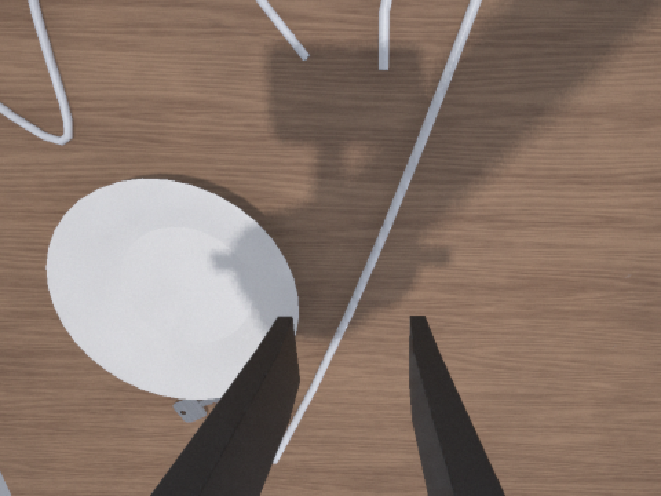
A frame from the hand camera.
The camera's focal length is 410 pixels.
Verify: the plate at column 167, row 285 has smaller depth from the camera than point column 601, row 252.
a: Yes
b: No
b
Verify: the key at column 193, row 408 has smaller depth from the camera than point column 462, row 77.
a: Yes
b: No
b
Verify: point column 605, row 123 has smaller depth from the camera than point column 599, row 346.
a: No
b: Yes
b
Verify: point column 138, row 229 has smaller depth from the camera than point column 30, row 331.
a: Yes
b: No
a
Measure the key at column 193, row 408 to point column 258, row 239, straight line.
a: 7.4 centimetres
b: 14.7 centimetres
b
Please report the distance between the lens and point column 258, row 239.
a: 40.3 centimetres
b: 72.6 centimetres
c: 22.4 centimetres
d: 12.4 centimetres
c
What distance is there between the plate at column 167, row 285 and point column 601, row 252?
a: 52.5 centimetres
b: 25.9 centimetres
b
